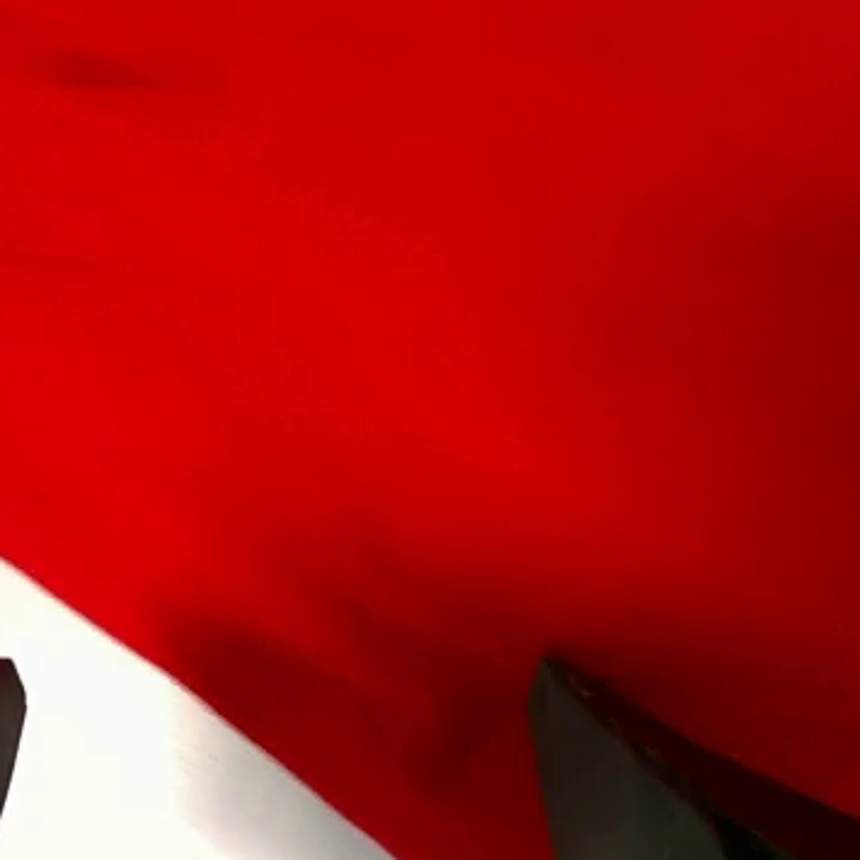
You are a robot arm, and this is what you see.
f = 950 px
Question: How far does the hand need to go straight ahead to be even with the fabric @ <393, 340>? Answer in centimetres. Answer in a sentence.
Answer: The fingertips would draw level with the fabric @ <393, 340> after a forward move of 4.0 cm.

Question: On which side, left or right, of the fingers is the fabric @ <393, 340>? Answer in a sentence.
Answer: Aligning the TCP with the fabric @ <393, 340> requires a shift to the right.

